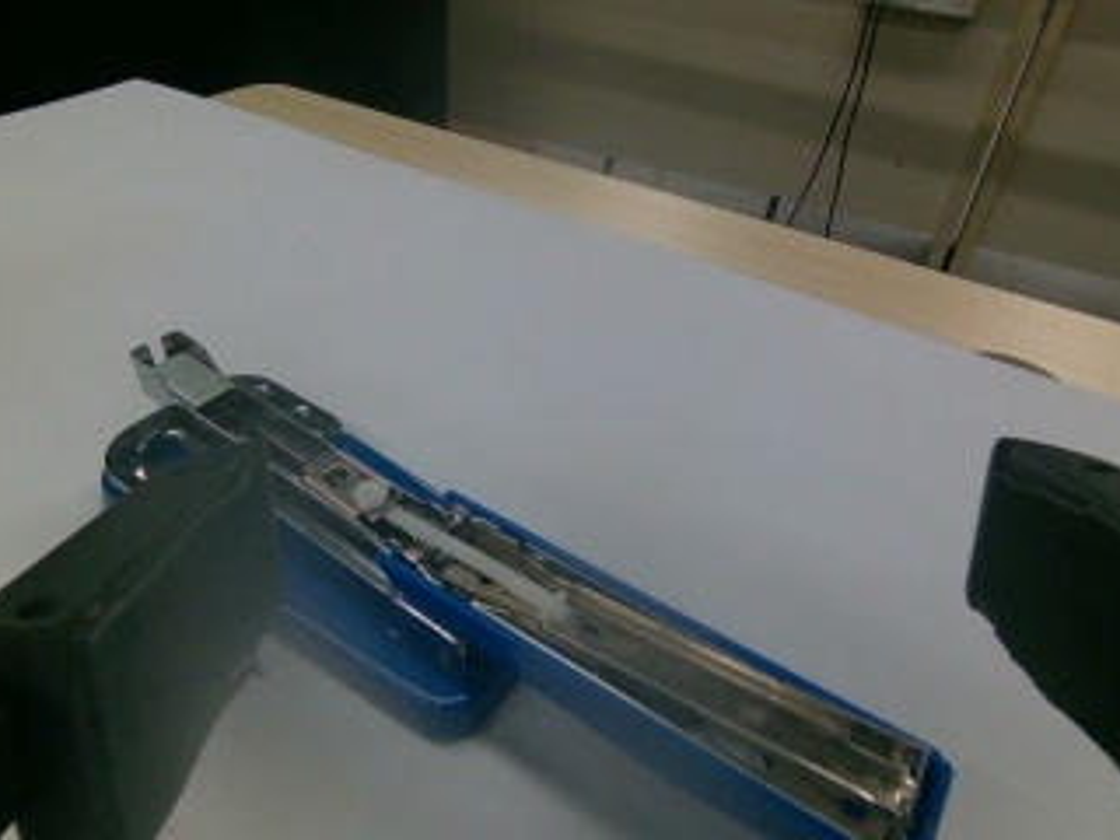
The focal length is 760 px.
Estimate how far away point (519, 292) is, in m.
0.309
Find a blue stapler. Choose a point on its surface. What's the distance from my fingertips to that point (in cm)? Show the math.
Where the fingertips would meet: at (615, 463), depth ≈ 11.2 cm
Blue stapler: at (446, 607), depth ≈ 15.8 cm
Ahead = object depth - fingertip depth = 15.8 - 11.2 = 4.6 cm
Right of the fingertips ≈ -3.1 cm
Down from the fingertips ≈ 3.3 cm
Distance = √(ahead² + right² + down²) = √(4.6² + (-3.1)² + 3.3²) = 6.5 cm
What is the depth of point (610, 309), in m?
0.300
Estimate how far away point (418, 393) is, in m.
0.257
